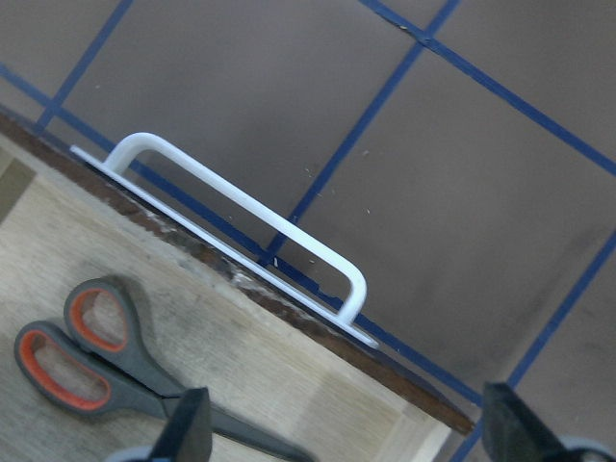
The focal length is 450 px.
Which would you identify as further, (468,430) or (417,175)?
(417,175)

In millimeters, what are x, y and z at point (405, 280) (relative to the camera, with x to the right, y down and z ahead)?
(85, 42, 394)

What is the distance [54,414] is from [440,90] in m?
0.379

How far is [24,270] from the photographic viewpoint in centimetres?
28.2

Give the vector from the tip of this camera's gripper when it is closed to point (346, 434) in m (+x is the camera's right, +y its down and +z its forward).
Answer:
(0.011, 0.068, 0.117)

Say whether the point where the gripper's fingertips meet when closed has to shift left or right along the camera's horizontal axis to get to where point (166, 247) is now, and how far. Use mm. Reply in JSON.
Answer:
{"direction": "left", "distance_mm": 89}

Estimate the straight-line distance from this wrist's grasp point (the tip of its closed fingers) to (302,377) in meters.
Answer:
0.125

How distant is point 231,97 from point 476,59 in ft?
0.714

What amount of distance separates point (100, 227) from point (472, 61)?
329 mm

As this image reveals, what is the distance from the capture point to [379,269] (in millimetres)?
394

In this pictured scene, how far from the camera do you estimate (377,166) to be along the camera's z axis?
39.3cm

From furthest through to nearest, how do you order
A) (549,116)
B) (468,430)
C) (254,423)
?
(549,116), (254,423), (468,430)

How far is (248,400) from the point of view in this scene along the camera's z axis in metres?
0.279

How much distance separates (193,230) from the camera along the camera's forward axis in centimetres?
23.7

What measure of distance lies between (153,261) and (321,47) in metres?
0.239

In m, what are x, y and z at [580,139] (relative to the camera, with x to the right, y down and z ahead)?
(0.236, -0.082, 0.387)

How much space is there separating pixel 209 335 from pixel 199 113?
210mm

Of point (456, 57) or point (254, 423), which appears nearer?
point (254, 423)

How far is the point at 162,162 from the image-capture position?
40.0cm

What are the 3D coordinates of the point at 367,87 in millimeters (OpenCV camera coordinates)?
(51, -128, 393)

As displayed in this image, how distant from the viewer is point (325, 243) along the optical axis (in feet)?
1.296

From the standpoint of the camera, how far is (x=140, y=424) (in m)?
0.278

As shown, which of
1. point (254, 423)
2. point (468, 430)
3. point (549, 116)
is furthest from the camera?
point (549, 116)

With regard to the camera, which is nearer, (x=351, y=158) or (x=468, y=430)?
(x=468, y=430)

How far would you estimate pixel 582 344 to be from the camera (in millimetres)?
389

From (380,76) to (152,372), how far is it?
0.977 ft

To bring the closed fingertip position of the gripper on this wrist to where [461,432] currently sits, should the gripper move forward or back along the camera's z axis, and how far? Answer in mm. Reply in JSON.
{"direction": "forward", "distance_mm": 55}
